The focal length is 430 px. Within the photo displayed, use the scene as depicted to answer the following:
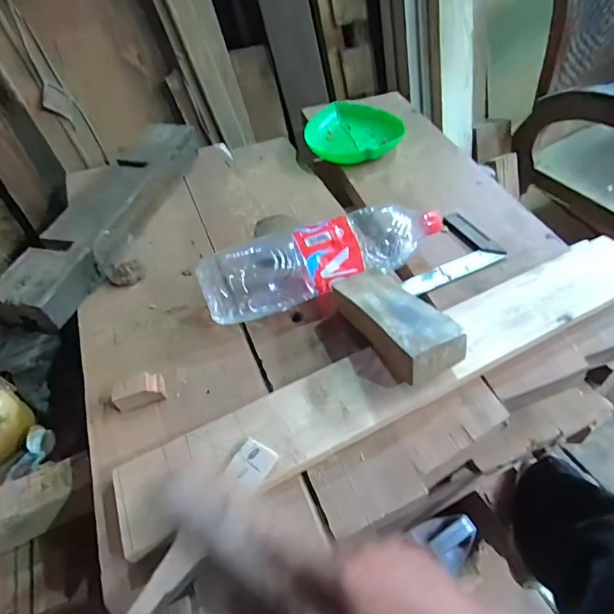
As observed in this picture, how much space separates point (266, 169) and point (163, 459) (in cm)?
55.4

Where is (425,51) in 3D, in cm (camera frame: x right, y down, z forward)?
(28.2, -60.0, 103.3)

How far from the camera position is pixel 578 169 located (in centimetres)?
116.0

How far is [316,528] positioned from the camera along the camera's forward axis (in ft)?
1.22

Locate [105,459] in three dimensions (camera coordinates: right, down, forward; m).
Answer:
(-0.200, 0.154, 0.433)

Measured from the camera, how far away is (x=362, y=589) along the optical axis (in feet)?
0.88

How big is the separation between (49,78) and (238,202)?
15.65 inches

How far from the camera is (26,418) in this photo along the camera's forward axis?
55.7cm

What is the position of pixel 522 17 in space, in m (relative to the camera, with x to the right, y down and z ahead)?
(0.643, -0.858, 1.296)

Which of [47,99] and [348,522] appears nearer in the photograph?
[348,522]

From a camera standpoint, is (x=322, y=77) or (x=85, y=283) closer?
(x=85, y=283)

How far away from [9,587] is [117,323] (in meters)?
0.30

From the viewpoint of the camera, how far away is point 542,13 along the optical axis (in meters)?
1.20

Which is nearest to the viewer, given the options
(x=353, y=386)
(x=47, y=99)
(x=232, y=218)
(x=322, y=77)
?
(x=353, y=386)

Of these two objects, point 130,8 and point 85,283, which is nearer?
point 85,283

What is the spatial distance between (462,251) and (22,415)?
613 mm

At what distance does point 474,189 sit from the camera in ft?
2.36

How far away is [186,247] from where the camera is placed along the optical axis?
25.78 inches

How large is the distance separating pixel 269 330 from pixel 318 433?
16.1 cm

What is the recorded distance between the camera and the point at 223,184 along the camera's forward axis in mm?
769

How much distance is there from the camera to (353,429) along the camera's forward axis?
411 mm

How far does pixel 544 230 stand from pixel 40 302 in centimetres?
66.9

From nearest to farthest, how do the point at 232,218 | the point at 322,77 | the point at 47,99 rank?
the point at 232,218
the point at 47,99
the point at 322,77
